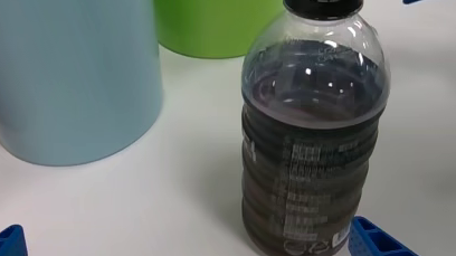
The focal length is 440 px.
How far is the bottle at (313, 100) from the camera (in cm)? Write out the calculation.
Actual size ≈ 6.3 cm
Edge pixels: (244, 100), (386, 100)
Apparent size = 386 − 244 = 142 px
Distance from the camera = focal length × actual size ÷ apparent size = 440 × 6.3 ÷ 142 = 19.5 cm
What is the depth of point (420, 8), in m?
0.477
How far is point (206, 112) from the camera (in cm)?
38.0
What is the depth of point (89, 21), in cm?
27.5
